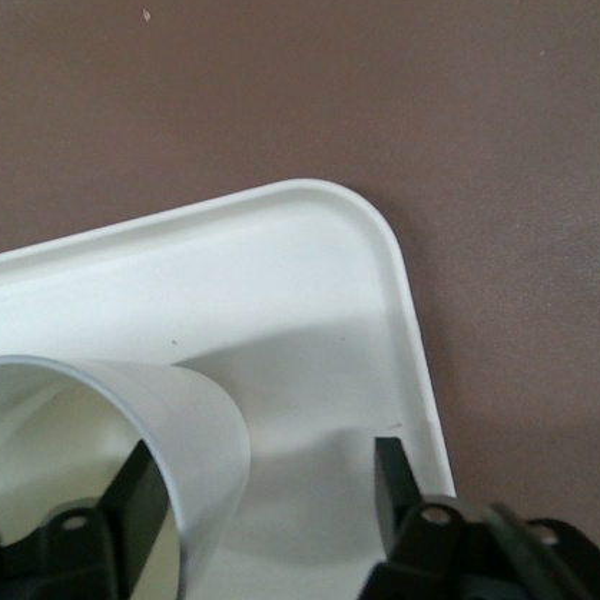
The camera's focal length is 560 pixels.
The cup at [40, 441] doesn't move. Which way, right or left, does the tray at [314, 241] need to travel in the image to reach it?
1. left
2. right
1.
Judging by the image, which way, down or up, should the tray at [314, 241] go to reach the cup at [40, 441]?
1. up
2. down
2.
